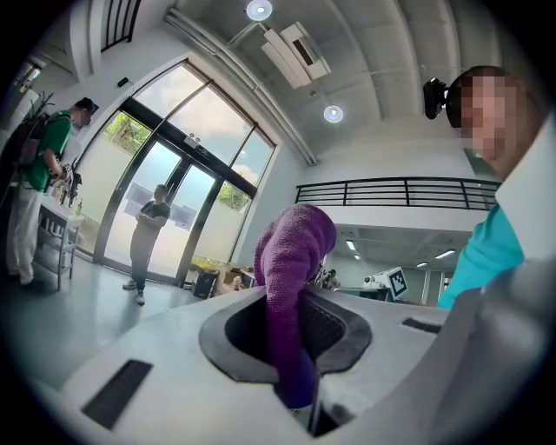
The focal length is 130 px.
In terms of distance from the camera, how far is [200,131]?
6.947 ft

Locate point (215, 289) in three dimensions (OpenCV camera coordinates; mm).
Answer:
(-1210, 1316, 2182)

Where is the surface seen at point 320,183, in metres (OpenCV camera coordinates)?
(1.206, -1.081, 3.627)

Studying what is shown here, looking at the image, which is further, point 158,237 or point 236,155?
point 236,155

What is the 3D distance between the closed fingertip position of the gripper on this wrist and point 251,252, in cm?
306.5

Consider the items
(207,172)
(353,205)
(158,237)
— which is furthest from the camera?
(353,205)

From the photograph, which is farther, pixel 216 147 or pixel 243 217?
pixel 243 217

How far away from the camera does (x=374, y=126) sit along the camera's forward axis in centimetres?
305.1

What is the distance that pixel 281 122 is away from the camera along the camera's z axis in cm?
298.2

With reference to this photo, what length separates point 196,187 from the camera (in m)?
2.27

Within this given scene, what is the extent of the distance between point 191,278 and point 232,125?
3.51m

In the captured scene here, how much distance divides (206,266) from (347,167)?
4.26m

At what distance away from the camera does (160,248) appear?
5.987 feet

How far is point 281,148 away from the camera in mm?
3540

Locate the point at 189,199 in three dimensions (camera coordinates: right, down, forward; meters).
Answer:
(-1.685, -0.409, 2.192)

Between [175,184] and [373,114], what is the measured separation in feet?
17.60

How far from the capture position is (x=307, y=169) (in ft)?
14.05

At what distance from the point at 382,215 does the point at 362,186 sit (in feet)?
3.13

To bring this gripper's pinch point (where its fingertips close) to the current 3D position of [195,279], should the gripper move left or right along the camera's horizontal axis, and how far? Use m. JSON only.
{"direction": "left", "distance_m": 1.572}

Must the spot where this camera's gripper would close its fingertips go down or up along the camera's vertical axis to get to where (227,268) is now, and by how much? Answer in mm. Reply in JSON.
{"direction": "down", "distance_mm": 853}

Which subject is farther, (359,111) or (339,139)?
(339,139)

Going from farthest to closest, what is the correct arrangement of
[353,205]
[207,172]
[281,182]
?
[281,182], [353,205], [207,172]

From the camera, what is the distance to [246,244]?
2901 mm

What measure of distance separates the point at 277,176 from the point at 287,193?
1.954 feet

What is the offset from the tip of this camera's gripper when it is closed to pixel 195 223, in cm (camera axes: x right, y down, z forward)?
(-162.1, 0.2, 216.9)

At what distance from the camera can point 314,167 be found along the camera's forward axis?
4129mm

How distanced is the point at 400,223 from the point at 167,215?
3948 millimetres
